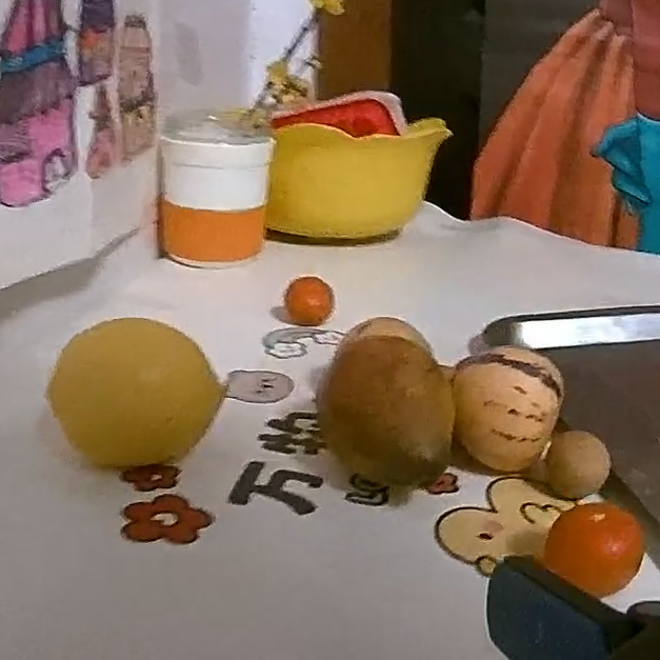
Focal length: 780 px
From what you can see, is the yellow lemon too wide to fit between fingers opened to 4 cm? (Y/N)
Y
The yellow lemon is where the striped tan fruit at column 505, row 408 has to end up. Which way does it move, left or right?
left
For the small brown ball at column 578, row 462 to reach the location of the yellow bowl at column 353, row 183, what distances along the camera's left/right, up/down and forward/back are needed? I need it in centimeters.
3.8 cm left; 18.5 cm up; 32.9 cm forward
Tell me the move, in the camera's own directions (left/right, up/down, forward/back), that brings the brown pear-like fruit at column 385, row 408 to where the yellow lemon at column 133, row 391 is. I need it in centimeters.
8.8 cm left; 0.6 cm up; 0.8 cm forward
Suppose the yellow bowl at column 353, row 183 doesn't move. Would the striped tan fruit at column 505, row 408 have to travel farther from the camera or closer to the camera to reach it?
farther
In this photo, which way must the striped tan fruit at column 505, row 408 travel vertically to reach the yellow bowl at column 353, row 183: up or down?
up
